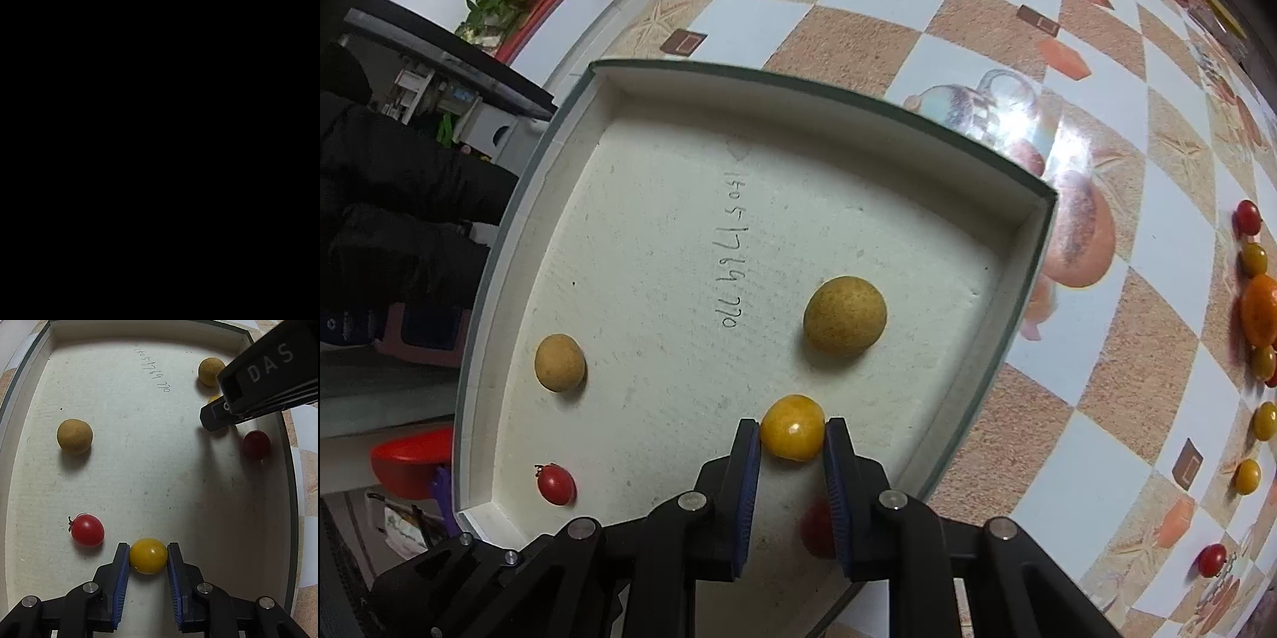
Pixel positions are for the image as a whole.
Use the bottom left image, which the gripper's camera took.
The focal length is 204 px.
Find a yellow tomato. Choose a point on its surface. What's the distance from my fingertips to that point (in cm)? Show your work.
Where the fingertips would meet: at (148, 549), depth ≈ 13.1 cm
Yellow tomato: at (148, 560), depth ≈ 10.6 cm
Ahead = object depth - fingertip depth = 10.6 - 13.1 = -2.5 cm
Right of the fingertips ≈ 0.0 cm
Down from the fingertips ≈ 0.0 cm
Straight-line distance = √(ahead² + right² + down²) = √((-2.5)² + 0.0² + 0.0²) = 2.5 cm
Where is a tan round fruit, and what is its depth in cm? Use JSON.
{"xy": [74, 436], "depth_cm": 11.7}
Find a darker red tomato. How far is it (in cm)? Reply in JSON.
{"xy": [256, 443], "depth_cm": 12.9}
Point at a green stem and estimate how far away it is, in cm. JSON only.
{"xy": [70, 523], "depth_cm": 11.6}
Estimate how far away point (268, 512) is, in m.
0.137
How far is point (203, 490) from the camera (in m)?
0.137
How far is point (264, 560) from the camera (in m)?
0.132
